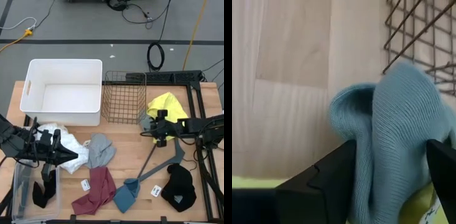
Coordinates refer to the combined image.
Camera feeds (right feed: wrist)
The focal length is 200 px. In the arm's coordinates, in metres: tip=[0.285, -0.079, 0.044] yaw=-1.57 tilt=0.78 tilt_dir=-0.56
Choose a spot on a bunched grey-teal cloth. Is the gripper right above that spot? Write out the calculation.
Bunched grey-teal cloth: at (401, 118)
Going straight down, the gripper lands at: (390, 147)
Gap right in the image ≈ -0.006 m (as if seen from straight overhead; perspective puts the point's pixel right of the landing spot)
Gap up in the image ≈ 0.011 m
Image right, in the arm's axes = (cos(yaw), sin(yaw)) = (cos(-1.57), sin(-1.57)) = (0.001, -1.000)
Image up, in the arm's axes = (-sin(yaw), cos(yaw)) = (1.000, 0.001)
Move = gap right × image right + gap up × image up = -0.006 × (0.001, -1.000) + 0.011 × (1.000, 0.001) = (0.011, 0.006) m
Target = tip + move = (0.285, -0.079) + (0.011, 0.006) = (0.296, -0.073) m
Length of the move = √(0.011² + 0.006²) = 0.013 m
Lined up (within 0.02 m)? 0.013 < 0.02, so yes
